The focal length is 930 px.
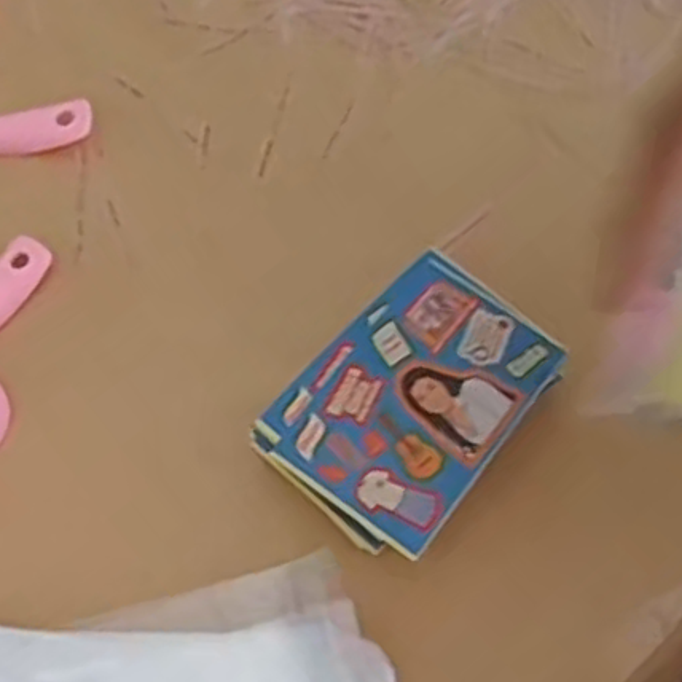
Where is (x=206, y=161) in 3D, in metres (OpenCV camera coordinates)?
(-0.054, -0.072, 0.391)

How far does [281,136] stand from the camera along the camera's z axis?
0.39 metres

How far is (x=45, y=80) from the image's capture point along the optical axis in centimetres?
41.1

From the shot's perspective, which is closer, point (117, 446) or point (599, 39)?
point (117, 446)

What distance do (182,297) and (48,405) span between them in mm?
64

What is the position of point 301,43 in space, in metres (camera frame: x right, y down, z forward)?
(-0.016, -0.125, 0.407)

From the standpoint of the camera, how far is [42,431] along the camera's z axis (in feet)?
1.15

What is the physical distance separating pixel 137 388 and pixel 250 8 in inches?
6.85

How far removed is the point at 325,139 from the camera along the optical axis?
0.39 m

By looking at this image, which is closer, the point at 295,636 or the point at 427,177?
the point at 295,636

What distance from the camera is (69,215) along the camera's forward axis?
384 mm

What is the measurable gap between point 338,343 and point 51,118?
0.530 feet

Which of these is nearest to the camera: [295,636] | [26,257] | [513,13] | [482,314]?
[295,636]

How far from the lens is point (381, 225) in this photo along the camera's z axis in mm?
378

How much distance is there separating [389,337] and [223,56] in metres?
0.16

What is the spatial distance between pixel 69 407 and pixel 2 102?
0.459 feet

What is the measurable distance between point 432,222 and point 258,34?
0.11 meters

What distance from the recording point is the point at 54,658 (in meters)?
0.30

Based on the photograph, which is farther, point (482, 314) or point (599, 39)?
point (599, 39)

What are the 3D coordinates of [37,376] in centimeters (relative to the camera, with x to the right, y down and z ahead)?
(-11.2, 1.4, 35.7)

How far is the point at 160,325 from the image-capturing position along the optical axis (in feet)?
1.20

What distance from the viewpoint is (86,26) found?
1.382 ft

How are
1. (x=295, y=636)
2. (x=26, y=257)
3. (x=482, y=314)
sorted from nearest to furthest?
(x=295, y=636) < (x=482, y=314) < (x=26, y=257)
